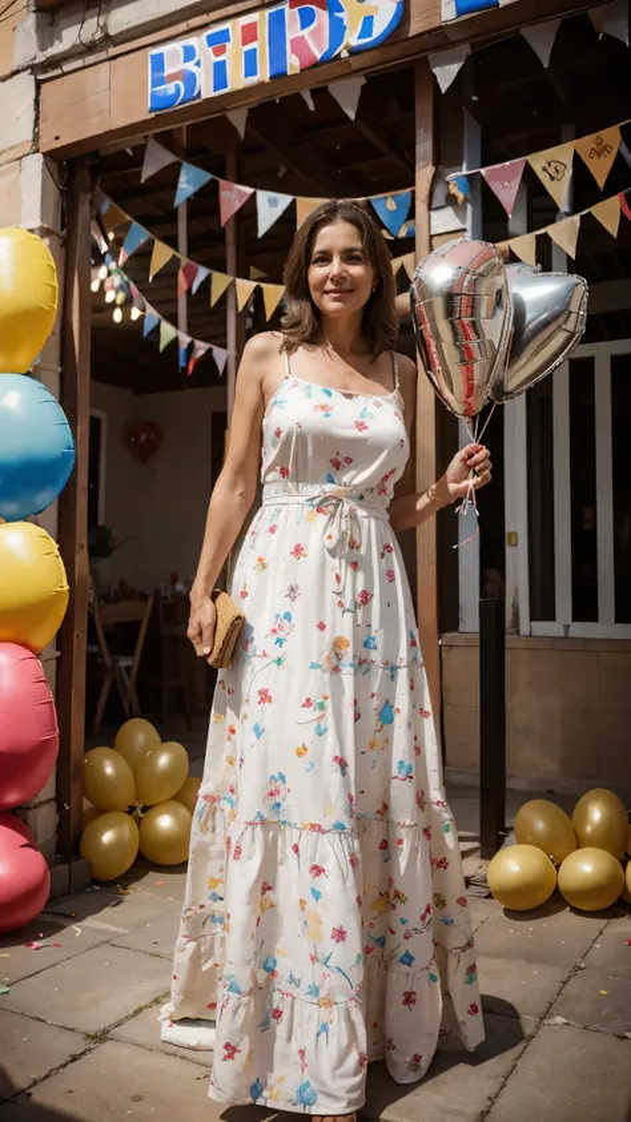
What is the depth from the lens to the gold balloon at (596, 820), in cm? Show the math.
Edge pixels: (603, 788), (603, 850)
Real size parallel to the image plane ≈ 22.0 cm
Apparent size = 850 - 788 = 62 px
Focal length ≈ 910 px
Distance = focal length × real size / apparent size = 910 × 22.0 / 62 = 322.9 cm
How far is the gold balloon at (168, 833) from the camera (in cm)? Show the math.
Edge pixels: (166, 801), (166, 867)
Real size parallel to the image plane ≈ 26.4 cm
Apparent size = 867 - 801 = 66 px
Distance = focal length × real size / apparent size = 910 × 26.4 / 66 = 364.0 cm
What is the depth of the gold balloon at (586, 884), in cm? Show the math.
Edge pixels: (557, 880), (624, 880)
Real size parallel to the image plane ≈ 22.4 cm
Apparent size = 624 - 557 = 67 px
Distance = focal length × real size / apparent size = 910 × 22.4 / 67 = 304.2 cm
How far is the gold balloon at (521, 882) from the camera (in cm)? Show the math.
Edge pixels: (487, 878), (557, 878)
Real size parallel to the image plane ≈ 23.6 cm
Apparent size = 557 - 487 = 70 px
Distance = focal length × real size / apparent size = 910 × 23.6 / 70 = 306.8 cm
